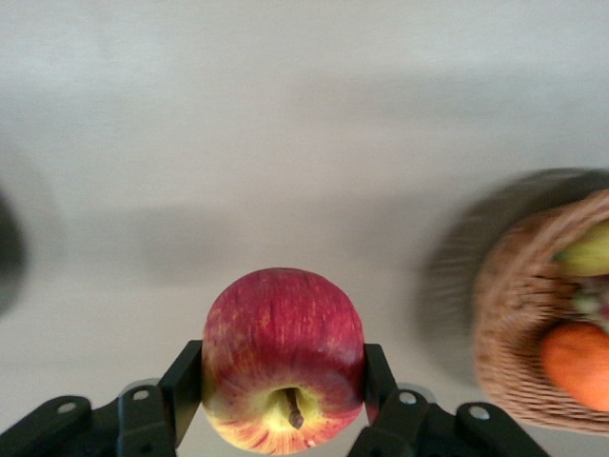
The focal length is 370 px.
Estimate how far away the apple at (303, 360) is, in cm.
14.0
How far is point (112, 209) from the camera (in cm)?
29.7
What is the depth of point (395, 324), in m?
0.358
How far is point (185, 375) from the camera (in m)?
0.129
